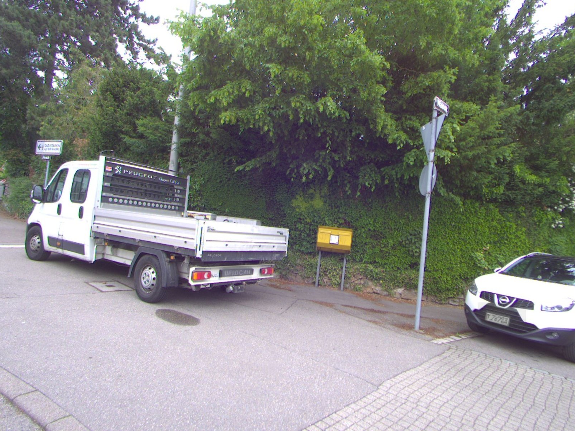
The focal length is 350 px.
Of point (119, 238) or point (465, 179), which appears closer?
point (119, 238)

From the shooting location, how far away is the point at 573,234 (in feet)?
32.8

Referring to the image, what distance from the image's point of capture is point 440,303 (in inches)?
349

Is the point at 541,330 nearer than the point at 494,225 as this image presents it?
Yes

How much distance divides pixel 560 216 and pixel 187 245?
989 cm

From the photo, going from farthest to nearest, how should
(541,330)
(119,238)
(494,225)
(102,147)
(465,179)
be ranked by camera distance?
(102,147) > (494,225) > (465,179) > (119,238) > (541,330)

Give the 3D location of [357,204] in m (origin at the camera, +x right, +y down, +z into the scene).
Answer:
(1.76, -0.25, 8.91)

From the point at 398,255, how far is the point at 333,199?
82.7 inches

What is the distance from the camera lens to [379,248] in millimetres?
8813

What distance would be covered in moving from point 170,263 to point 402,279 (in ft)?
19.2

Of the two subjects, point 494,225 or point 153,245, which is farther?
point 494,225

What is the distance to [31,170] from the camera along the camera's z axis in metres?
16.2

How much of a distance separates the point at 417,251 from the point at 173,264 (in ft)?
19.6

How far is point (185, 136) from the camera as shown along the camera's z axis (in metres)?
10.4

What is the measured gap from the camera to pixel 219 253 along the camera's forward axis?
5.14 meters

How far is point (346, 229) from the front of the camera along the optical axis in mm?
8504

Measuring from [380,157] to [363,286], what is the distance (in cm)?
316

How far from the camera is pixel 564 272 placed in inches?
301

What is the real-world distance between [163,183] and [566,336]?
7543 mm

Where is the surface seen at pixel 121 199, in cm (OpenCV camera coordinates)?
(-313, -29, 682)

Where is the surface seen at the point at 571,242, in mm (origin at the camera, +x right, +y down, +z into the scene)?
(8228, 760, 9961)

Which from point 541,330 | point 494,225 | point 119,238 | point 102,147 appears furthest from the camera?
point 102,147

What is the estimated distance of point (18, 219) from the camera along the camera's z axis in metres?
15.5
